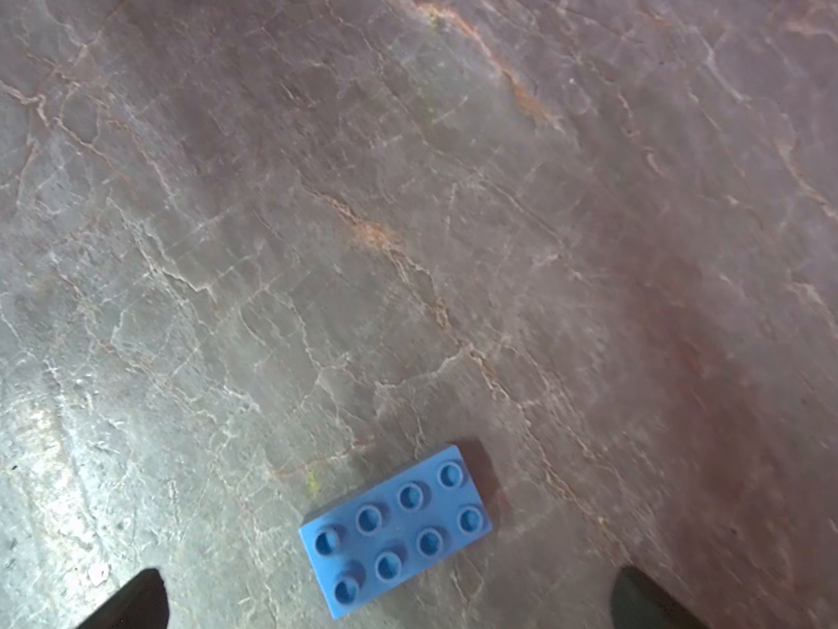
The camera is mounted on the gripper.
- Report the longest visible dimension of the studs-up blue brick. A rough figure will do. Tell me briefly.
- I'd put the studs-up blue brick at 64 millimetres.
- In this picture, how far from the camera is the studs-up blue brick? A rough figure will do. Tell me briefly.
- About 160 millimetres from the camera.
